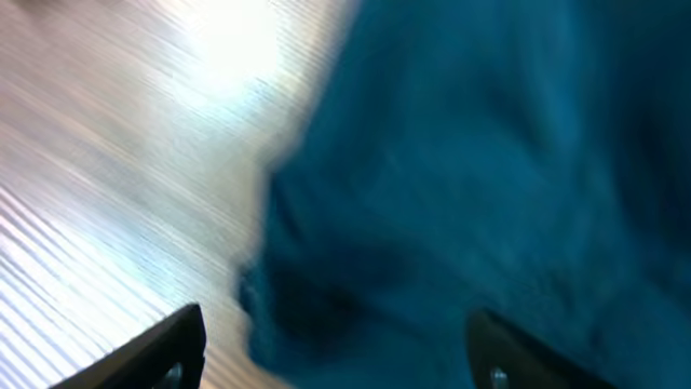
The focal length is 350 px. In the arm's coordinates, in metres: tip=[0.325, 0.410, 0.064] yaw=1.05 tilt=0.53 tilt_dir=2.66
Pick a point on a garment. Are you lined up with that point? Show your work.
Garment: at (481, 187)
Going straight down, the gripper lands at: (346, 281)
Gap right in the image: about 0.065 m
Gap up in the image: about 0.045 m
Image right, in the arm's axes = (cos(yaw), sin(yaw)) = (cos(1.05), sin(1.05)) = (0.498, 0.867)
Image up, in the arm's axes = (-sin(yaw), cos(yaw)) = (-0.867, 0.498)
Move = gap right * image right + gap up * image up = 0.065 * (0.498, 0.867) + 0.045 * (-0.867, 0.498) = (-0.007, 0.079) m
Target = tip + move = (0.325, 0.410) + (-0.007, 0.079) = (0.318, 0.489) m
Distance to move = sqrt((-0.007)^2 + 0.079^2) = 0.079 m
Lined up (within 0.02 m)? 0.079 >= 0.02, so no
